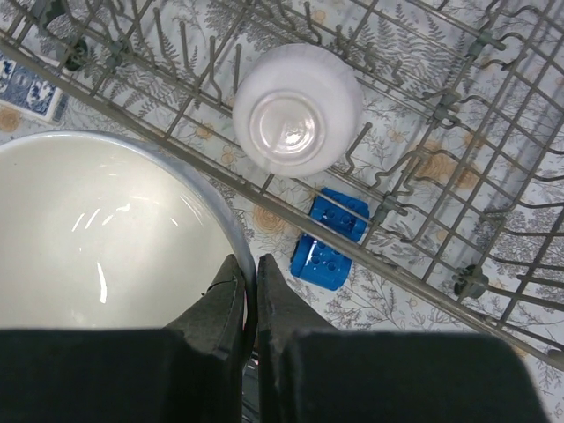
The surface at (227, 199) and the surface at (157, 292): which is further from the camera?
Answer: The surface at (227, 199).
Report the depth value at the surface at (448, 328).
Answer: 0.407 meters.
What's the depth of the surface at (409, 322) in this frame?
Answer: 0.407 meters.
